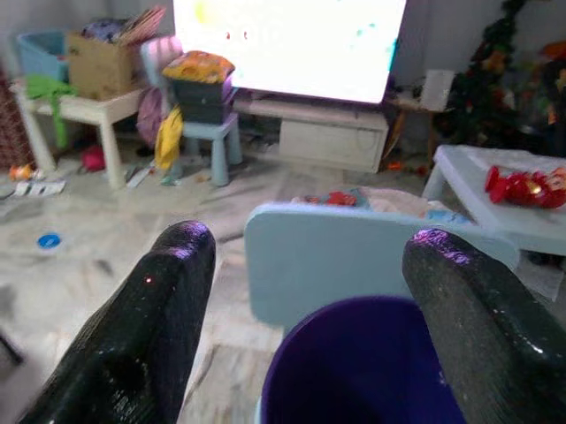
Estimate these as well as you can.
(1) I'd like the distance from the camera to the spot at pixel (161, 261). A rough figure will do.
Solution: 74 mm
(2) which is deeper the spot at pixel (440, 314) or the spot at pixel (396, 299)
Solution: the spot at pixel (396, 299)
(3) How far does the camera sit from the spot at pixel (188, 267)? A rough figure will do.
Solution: 79 mm
